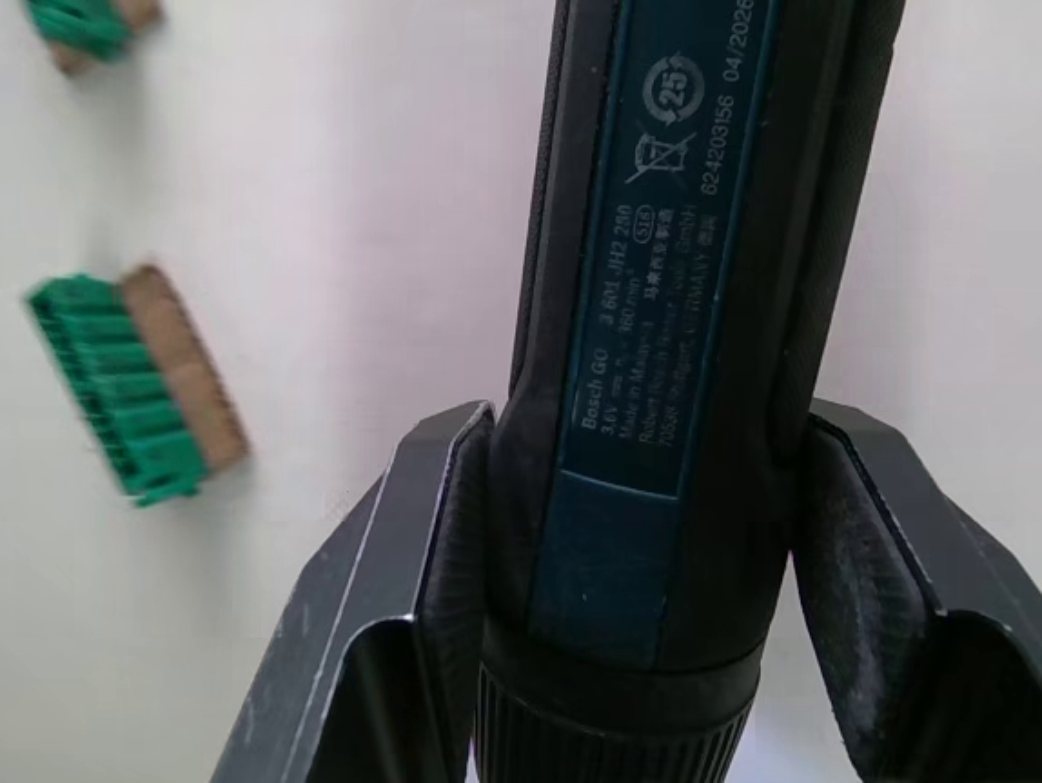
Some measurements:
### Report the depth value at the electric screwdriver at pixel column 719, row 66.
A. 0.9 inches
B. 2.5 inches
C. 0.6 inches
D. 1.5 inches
B

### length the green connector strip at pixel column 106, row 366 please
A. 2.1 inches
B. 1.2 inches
A

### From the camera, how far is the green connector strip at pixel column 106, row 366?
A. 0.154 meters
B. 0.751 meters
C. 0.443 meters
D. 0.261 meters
A

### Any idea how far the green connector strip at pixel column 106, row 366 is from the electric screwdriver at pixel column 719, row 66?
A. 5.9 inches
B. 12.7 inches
A

